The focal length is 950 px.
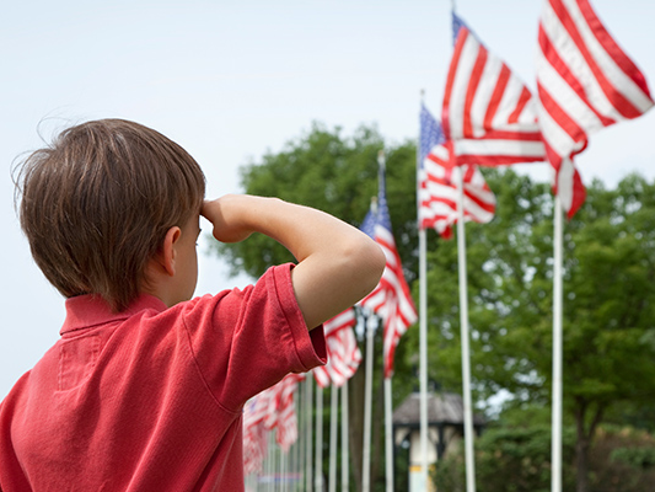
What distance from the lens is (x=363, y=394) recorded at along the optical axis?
1609 inches

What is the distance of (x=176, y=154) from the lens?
4.78 ft

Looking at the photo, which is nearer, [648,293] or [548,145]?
[548,145]

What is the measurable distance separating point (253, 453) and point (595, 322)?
15.3 metres

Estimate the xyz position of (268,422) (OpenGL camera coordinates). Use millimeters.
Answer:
(-1844, -5528, -30026)

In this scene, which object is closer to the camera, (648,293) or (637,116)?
(637,116)

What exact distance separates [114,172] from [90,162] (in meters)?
0.04

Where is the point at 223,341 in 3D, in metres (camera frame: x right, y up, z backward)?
(-0.14, -0.13, -1.27)

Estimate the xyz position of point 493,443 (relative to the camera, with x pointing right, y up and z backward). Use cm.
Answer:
(488, -581, -2788)

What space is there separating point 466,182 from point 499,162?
273cm

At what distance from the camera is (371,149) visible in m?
40.5

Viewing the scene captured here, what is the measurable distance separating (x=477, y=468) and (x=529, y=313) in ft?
15.9

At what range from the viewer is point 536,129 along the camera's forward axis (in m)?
11.4

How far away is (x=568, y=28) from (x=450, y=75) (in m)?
2.36

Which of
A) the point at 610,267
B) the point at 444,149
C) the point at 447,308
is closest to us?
the point at 444,149

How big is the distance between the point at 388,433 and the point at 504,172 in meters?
11.2

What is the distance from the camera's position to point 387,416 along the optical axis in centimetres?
2190

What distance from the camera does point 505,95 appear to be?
1172cm

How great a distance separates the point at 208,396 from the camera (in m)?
1.27

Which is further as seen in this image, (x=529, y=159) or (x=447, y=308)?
(x=447, y=308)

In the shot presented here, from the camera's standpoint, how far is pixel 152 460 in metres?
1.27

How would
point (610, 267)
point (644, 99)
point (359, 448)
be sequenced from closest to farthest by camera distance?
point (644, 99)
point (610, 267)
point (359, 448)

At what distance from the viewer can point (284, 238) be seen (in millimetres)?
1401
